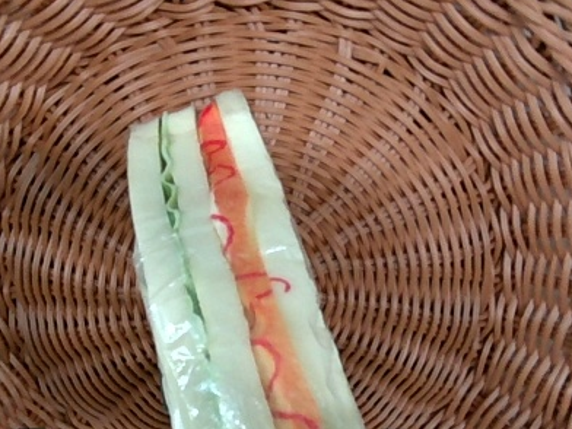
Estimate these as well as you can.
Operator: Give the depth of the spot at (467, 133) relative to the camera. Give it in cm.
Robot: 24.0 cm, roughly.
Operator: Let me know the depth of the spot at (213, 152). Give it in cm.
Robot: The depth is 19.4 cm.
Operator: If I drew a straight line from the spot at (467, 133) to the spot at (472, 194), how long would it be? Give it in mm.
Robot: Roughly 26 mm.
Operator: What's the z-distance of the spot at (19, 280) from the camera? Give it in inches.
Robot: Approximately 9.4 in.
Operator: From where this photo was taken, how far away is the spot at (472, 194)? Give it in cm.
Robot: About 24.3 cm from the camera.
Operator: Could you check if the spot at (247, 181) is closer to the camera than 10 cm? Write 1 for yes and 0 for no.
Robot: 0
